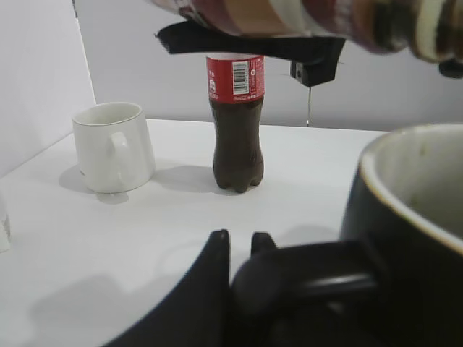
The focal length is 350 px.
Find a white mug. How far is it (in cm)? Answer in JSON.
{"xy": [112, 148], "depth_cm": 40.2}
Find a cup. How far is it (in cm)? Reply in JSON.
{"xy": [412, 239], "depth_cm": 6.5}
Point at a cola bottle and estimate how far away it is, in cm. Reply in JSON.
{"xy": [236, 123], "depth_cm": 39.1}
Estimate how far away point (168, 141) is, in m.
0.58
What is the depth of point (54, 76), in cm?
57.5
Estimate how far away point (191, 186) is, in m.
0.45
